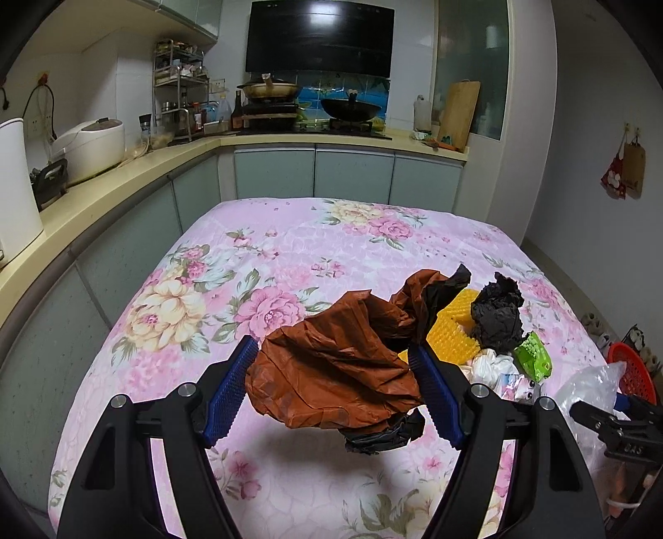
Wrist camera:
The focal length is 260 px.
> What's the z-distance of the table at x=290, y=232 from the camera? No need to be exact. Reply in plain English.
The depth of the table at x=290, y=232 is 39 cm.
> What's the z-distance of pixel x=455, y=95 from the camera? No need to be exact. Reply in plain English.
The depth of pixel x=455, y=95 is 100 cm.
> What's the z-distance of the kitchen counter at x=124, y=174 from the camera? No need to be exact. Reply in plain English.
The depth of the kitchen counter at x=124, y=174 is 46 cm.
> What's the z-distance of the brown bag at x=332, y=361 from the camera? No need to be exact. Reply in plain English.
The depth of the brown bag at x=332, y=361 is 9 cm.
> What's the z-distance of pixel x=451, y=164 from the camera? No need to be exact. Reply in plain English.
The depth of pixel x=451, y=164 is 108 cm.
